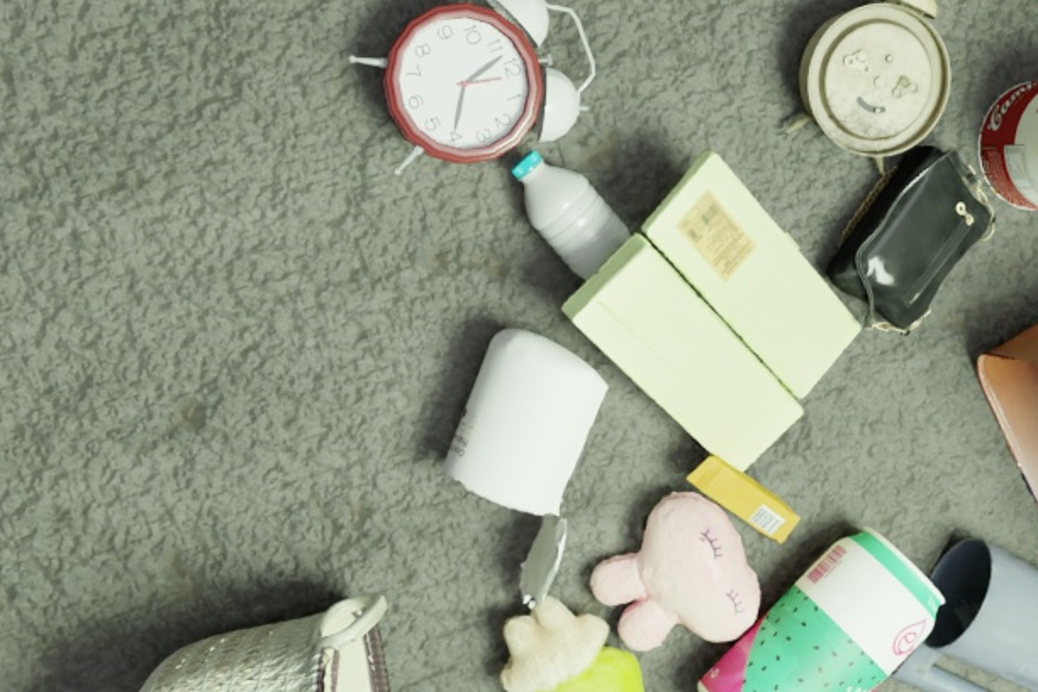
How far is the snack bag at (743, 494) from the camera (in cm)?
103.3
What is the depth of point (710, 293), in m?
0.965
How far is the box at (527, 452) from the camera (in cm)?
97.1
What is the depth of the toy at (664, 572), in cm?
103.2
